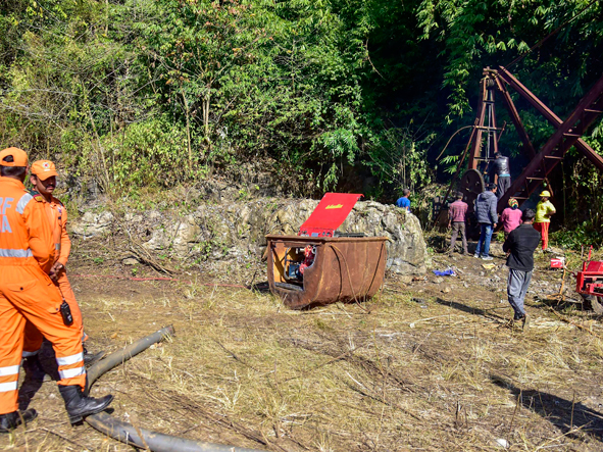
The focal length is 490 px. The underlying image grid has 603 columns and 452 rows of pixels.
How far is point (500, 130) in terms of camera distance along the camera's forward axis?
40.4 ft

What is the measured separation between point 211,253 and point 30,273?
6604 millimetres

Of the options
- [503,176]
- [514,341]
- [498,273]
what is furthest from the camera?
[503,176]

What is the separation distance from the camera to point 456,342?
5.67m

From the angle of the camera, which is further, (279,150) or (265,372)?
(279,150)

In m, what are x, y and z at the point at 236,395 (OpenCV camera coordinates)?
(-0.51, 1.32, 3.82)

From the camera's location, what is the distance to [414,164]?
45.9ft

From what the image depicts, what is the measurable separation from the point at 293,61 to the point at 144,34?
382 centimetres

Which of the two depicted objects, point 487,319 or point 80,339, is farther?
point 487,319

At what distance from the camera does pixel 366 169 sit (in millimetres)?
15270

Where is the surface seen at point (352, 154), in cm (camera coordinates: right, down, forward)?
(140, -197, 1356)

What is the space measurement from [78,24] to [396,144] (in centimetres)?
943

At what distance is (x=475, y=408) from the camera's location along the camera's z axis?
3912 millimetres

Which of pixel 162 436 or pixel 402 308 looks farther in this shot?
pixel 402 308

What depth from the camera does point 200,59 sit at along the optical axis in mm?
11720

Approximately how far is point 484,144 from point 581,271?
22.9 ft

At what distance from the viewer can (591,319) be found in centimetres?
682

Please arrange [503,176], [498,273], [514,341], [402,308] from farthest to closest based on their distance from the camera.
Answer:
[503,176]
[498,273]
[402,308]
[514,341]

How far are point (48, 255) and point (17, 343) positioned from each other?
0.60m

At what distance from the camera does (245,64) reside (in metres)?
12.2

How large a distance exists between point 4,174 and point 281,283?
4402 mm

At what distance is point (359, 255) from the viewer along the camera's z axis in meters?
6.76

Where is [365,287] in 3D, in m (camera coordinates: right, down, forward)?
(0.92, 0.88, 7.05)
